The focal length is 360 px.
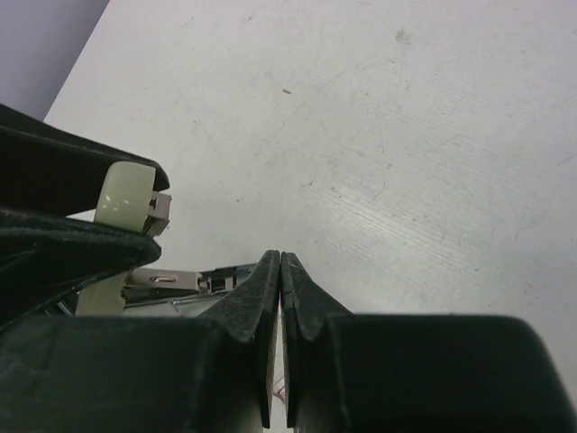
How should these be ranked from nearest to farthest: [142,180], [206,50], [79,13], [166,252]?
1. [142,180]
2. [166,252]
3. [206,50]
4. [79,13]

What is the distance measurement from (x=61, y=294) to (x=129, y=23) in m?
0.54

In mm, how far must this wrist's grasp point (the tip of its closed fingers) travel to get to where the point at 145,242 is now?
54

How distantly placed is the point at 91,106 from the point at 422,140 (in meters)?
0.47

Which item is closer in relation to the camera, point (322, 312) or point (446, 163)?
point (322, 312)

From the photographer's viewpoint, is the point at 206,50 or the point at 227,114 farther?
the point at 206,50

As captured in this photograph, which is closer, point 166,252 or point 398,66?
point 398,66

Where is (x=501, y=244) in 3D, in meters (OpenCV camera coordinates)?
(0.171, 0.024, 0.279)

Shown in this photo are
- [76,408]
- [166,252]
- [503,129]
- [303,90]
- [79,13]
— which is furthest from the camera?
[79,13]

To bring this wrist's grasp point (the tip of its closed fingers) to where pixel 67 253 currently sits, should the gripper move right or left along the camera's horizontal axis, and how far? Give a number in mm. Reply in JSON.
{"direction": "left", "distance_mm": 71}

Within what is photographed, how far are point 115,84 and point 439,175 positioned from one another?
46.3cm

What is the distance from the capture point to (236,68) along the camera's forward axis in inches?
16.85

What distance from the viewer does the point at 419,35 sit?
1.127ft

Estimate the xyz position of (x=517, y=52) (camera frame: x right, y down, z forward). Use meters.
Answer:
(0.201, -0.141, 0.304)

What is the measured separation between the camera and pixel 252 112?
1.329 feet

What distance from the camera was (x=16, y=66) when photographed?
1.850 feet

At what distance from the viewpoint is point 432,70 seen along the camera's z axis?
0.33 m

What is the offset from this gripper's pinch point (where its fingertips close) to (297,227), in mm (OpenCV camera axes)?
(13, -6, 204)

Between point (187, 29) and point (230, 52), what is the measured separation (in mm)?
90

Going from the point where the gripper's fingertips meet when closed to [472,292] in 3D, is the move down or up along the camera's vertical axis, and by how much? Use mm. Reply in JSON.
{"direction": "down", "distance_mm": 43}

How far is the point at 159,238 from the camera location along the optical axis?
0.42m

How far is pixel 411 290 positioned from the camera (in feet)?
0.98

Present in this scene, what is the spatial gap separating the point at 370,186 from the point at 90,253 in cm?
26.0

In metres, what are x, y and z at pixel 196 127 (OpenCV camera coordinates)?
(-0.111, -0.107, 0.434)

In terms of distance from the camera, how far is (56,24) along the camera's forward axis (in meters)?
0.58

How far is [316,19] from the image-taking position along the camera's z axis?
0.40 meters

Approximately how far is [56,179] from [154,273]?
0.198 ft
